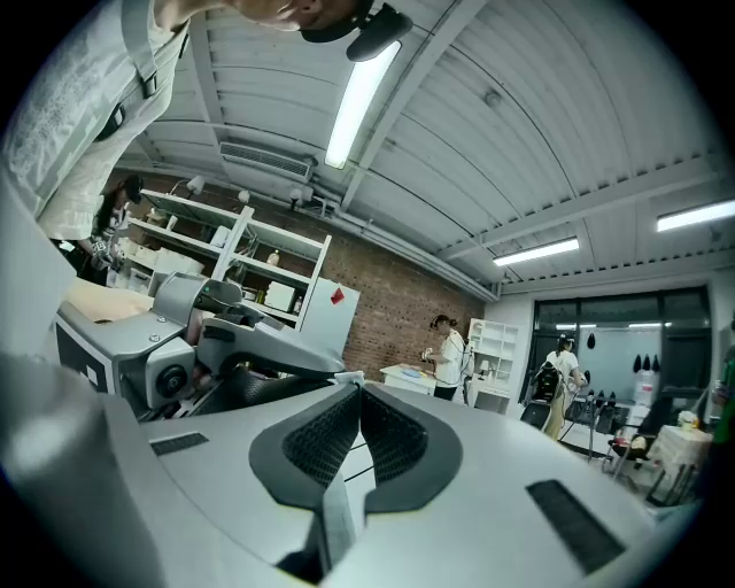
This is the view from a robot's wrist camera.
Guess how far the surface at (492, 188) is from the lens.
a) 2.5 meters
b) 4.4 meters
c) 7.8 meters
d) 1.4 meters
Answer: d)
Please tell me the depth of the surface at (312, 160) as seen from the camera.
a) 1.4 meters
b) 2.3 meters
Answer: a)
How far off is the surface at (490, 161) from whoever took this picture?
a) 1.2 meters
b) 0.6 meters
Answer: a)
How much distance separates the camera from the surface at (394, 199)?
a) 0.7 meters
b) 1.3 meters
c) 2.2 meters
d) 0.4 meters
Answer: c)
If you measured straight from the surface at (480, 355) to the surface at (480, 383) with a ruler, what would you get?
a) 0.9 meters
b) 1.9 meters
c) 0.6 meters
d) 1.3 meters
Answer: c)
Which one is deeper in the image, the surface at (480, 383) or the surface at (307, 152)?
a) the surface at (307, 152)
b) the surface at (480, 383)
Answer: b)
